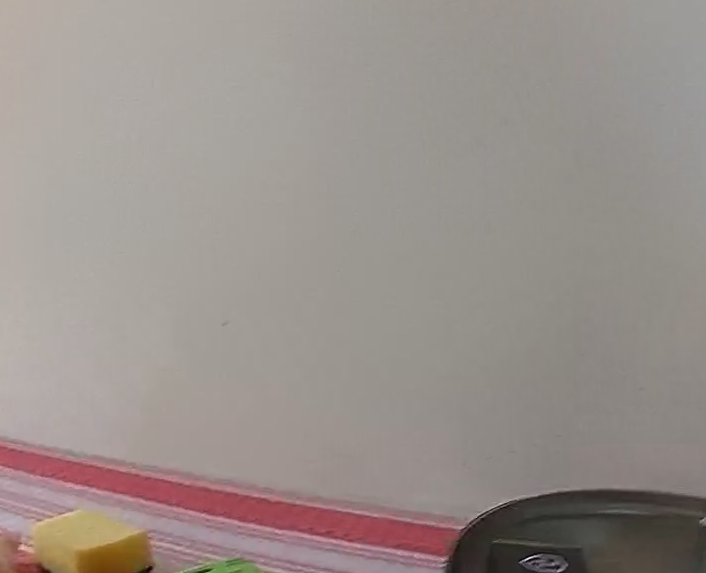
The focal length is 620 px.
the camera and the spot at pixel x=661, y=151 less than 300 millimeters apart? no
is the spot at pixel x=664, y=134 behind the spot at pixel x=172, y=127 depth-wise no
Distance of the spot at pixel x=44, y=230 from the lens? Close to 563 millimeters.
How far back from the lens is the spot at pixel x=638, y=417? Somewhere near 436 millimeters.
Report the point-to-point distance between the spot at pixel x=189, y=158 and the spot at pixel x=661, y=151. Just about 387 millimeters.
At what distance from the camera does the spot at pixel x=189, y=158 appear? Its depth is about 521 millimeters.
